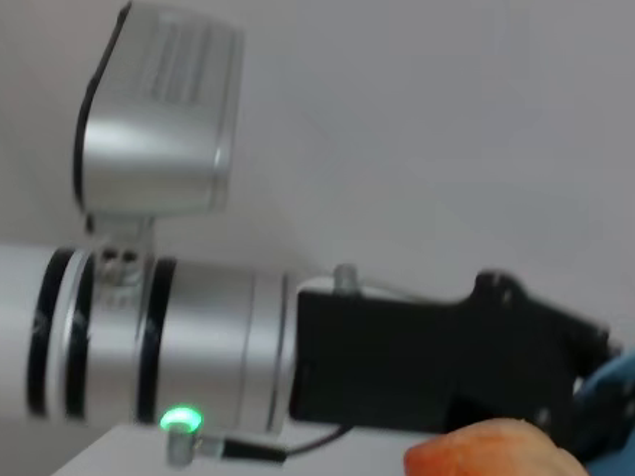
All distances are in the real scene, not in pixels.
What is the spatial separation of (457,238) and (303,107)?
16.4 cm

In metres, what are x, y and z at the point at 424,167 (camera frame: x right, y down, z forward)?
(0.077, -0.051, 0.633)

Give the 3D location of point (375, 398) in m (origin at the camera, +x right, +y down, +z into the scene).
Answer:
(0.020, 0.055, 0.301)

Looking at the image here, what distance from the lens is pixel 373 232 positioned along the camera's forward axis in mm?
744

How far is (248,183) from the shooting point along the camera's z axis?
2.810 ft

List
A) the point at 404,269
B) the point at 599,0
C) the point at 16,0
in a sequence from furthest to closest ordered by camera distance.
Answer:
the point at 16,0 → the point at 404,269 → the point at 599,0

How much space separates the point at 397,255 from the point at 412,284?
0.032m

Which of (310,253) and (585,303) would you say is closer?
(585,303)

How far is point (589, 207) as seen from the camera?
53.1 cm

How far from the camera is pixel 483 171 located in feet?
1.919

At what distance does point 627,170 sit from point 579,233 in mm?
71

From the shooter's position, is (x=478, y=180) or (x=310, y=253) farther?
(x=310, y=253)

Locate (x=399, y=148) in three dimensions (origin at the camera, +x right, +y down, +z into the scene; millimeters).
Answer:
(60, -66, 641)

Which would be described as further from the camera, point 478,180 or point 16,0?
point 16,0

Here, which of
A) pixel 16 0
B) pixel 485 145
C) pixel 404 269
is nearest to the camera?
pixel 485 145

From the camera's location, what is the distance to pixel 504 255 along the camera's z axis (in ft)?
2.047

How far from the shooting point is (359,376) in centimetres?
29.9

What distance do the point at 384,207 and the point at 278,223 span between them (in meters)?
0.177

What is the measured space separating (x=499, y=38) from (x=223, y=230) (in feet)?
1.699

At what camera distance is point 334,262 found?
2.714ft

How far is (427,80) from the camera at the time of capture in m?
0.573

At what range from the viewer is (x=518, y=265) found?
2.028 ft

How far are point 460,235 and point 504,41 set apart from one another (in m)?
0.185
